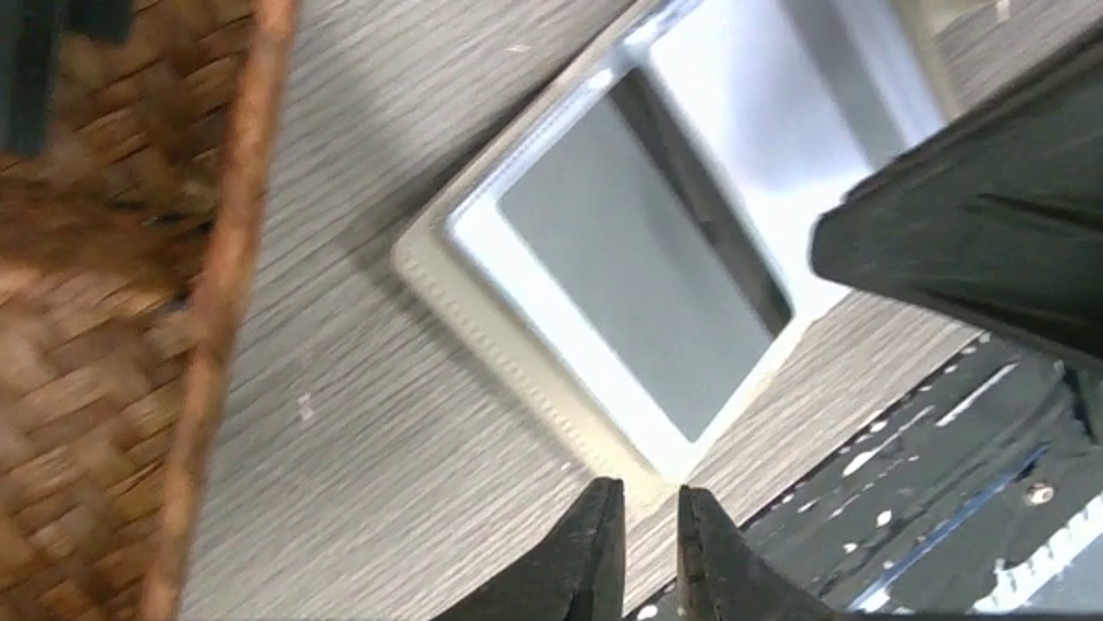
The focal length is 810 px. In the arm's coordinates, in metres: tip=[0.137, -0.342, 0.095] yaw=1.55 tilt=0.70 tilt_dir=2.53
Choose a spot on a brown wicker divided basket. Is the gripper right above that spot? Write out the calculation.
Brown wicker divided basket: at (66, 261)
Going straight down, the gripper lands at: (523, 389)
Error right in the image ≈ -0.097 m
Error up in the image ≈ 0.041 m
Image right, in the arm's axes = (cos(yaw), sin(yaw)) = (cos(1.55), sin(1.55)) = (0.021, 1.000)
Image up, in the arm's axes = (-sin(yaw), cos(yaw)) = (-1.000, 0.021)
Move = error right × image right + error up × image up = -0.097 × (0.021, 1.000) + 0.041 × (-1.000, 0.021) = (-0.043, -0.096) m
Goal = tip + move = (0.137, -0.342) + (-0.043, -0.096) = (0.094, -0.438) m
Length of the move = √((-0.043)² + (-0.096)²) = 0.105 m
Lined up (within 0.02 m)? 0.105 ≥ 0.02, so no
